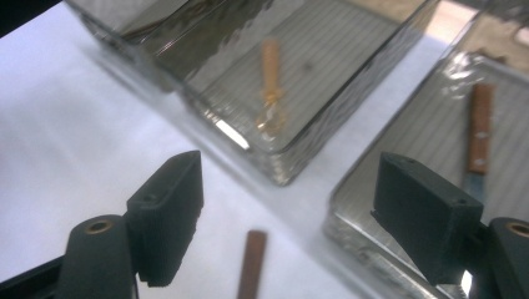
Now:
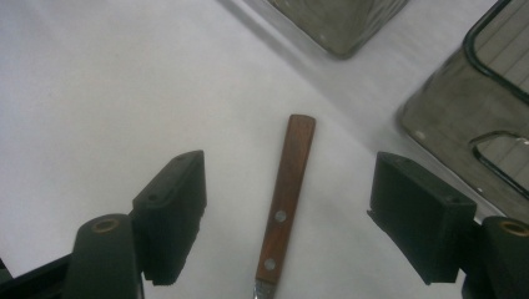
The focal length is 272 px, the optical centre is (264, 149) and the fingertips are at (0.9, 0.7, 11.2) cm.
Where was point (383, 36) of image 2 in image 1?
[311, 167]
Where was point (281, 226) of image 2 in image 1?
out of view
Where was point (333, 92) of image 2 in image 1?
[279, 210]
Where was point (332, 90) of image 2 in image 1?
[278, 209]
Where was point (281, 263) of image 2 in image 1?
out of view
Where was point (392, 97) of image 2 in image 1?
[320, 212]
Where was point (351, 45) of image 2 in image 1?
[288, 177]
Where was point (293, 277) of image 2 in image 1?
out of view
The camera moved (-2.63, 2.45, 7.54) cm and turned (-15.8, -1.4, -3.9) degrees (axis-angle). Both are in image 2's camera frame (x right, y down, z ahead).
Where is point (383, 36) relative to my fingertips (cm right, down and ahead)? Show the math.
Match in image 1: (311, 167)
Lens distortion: small
Without the rotation = (311, 167) rotated by (15.8, 1.4, 3.9) degrees = (320, 95)
Shift in x = 320 - 383 = -63 px
Pixels from centre = 320 - 264 = 56 px
Depth = (focal length · move right - pixels from centre · move ahead) / shift = (272 · (-2.63) - 56 · 7.54) / (-63) = (-715.36 - 422.24) / (-63) = -1137.6 / (-63) = 18.1 cm
Right of the camera = (x - centre x) · depth / focal length = (383 - 264) · 18.1 / 272 = 7.9 cm
Down from the camera = (y - centre y) · depth / focal length = (36 - 149) · 18.1 / 272 = -7.5 cm
From the fingertips = (right, down, depth) - fingertips = (7.9, -7.5, 18.1) - (0.9, 0.7, 11.2) = (7.0, -8.2, 6.9) cm
Between the fingers? no
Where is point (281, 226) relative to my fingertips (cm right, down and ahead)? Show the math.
Match in image 1: out of view, so can't triangulate
Depth ≈ 15.3 cm
Right of the camera = (x - centre x) · depth / focal length = (281 - 264) · 15.3 / 272 = 1.0 cm
Down from the camera = (y - centre y) · depth / focal length = (226 - 149) · 15.3 / 272 = 4.3 cm
From the fingertips = (right, down, depth) - fingertips = (1.0, 4.3, 15.3) - (0.9, 0.7, 11.2) = (0.1, 3.6, 4.1) cm
Between the fingers? no
